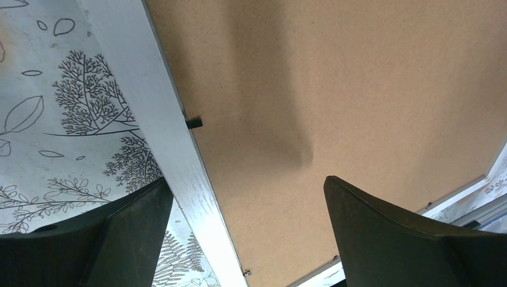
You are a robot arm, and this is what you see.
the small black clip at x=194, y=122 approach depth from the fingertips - 0.6cm
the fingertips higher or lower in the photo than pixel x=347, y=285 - Higher
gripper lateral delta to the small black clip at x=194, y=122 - Left 2.7cm
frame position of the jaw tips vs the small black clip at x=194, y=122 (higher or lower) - Lower
